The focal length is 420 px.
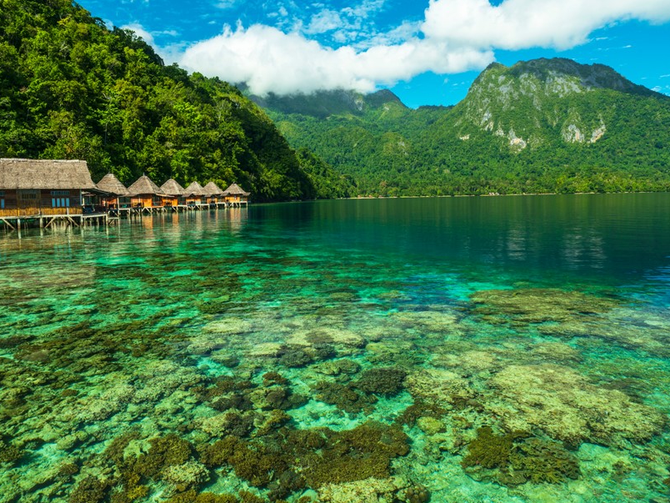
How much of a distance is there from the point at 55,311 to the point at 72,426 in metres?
6.58

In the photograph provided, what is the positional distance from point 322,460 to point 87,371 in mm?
4686

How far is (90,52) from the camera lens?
6103 cm

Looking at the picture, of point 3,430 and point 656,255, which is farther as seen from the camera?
point 656,255

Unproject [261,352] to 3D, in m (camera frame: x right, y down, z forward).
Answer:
(-1.53, 1.96, 8.31)

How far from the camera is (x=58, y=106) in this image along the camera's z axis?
163ft

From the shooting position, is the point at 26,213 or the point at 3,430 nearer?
the point at 3,430

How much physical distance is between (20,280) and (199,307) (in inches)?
313

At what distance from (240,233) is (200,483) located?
29.8 metres

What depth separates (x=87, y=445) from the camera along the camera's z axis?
4.98 meters

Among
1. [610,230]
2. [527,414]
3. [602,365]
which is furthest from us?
[610,230]

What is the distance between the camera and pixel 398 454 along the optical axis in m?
5.23

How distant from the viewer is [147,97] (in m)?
67.8

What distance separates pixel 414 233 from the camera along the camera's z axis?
34.5 m

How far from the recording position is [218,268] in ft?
58.8

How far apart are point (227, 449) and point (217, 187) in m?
68.5

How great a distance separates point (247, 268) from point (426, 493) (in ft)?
47.5

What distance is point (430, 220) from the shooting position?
48239 mm

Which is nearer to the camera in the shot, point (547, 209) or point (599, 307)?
point (599, 307)

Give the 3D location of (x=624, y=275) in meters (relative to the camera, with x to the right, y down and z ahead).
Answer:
(10.49, 0.79, 16.91)

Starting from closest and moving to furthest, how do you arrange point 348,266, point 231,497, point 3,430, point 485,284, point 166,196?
point 231,497 → point 3,430 → point 485,284 → point 348,266 → point 166,196

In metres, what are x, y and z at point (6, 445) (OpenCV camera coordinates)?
(-4.02, 2.35, 4.83)

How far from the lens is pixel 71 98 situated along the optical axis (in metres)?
50.5
